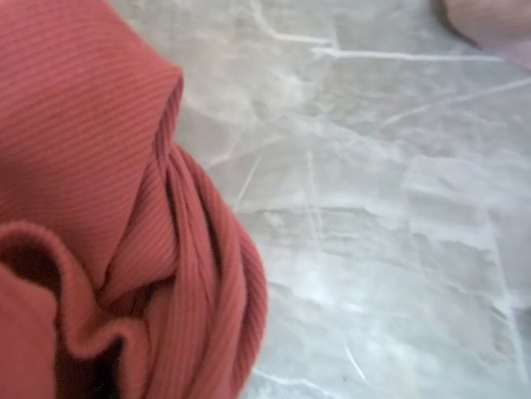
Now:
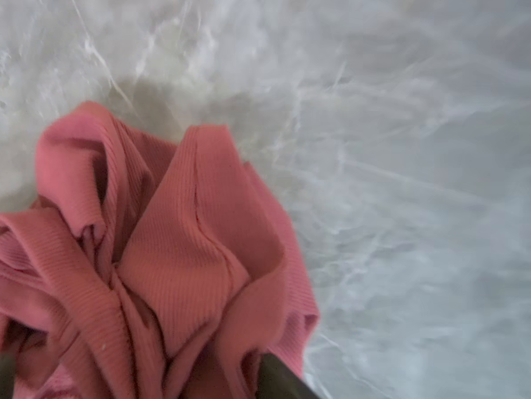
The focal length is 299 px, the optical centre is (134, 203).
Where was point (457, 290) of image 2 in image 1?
out of view
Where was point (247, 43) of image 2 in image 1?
out of view
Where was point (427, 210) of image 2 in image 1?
out of view
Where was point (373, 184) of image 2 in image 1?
out of view
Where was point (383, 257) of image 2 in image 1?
out of view
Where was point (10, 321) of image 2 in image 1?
out of view
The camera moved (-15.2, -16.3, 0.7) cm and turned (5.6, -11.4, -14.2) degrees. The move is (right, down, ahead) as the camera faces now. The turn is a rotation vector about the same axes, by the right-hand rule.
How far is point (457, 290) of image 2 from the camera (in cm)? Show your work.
In image 1: out of view, so can't triangulate
Depth ≈ 13.3 cm
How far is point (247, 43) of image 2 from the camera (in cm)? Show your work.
In image 1: out of view, so can't triangulate
Depth ≈ 17.9 cm
